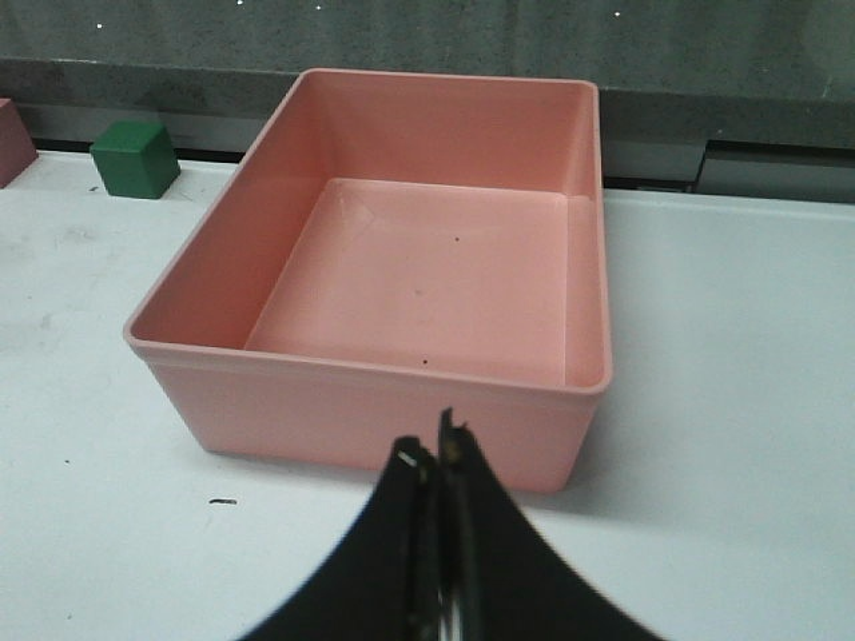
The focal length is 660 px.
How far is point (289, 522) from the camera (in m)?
0.360
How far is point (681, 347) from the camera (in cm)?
44.8
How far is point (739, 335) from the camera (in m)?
0.454
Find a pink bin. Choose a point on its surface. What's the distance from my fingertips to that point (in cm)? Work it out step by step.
Where the fingertips would meet: pixel (440, 485), depth ≈ 11.7 cm
Pink bin: pixel (393, 266), depth ≈ 51.2 cm
Forward = object depth - fingertip depth = 51.2 - 11.7 = 39.5 cm
Right of the fingertips ≈ -2.6 cm
Down from the fingertips ≈ -6.2 cm
Straight-line distance = √(forward² + right² + down²) = √(39.5² + (-2.6)² + (-6.2)²) = 40.1 cm
